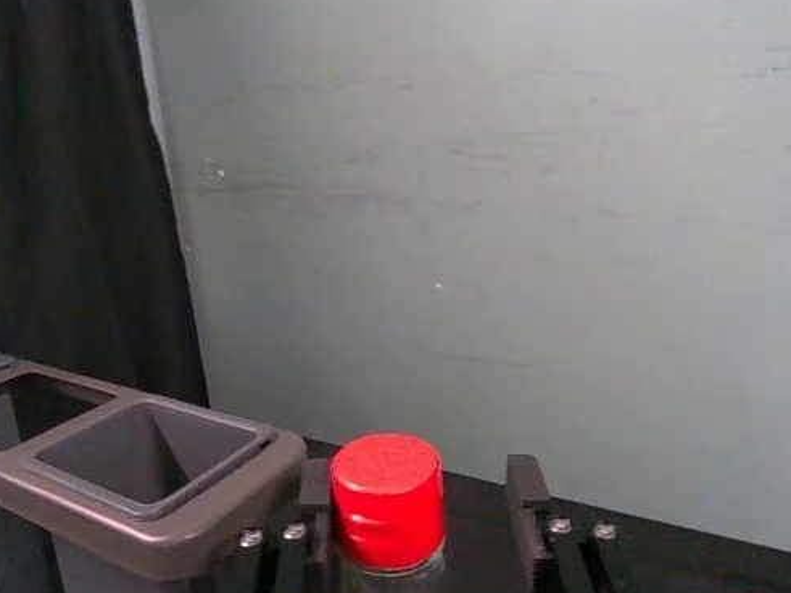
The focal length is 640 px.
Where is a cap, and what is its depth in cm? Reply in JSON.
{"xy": [387, 501], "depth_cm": 15.9}
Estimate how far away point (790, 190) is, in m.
0.570
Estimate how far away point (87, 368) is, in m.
0.937
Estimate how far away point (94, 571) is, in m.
0.193
